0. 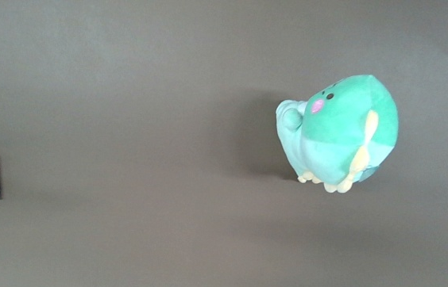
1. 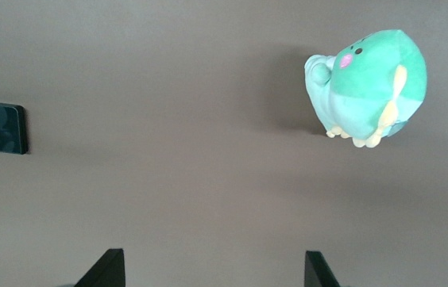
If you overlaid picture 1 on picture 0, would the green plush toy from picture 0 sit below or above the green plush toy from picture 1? below
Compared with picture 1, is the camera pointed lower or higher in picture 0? higher
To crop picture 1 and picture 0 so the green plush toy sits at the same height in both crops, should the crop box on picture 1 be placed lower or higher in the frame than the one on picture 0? higher
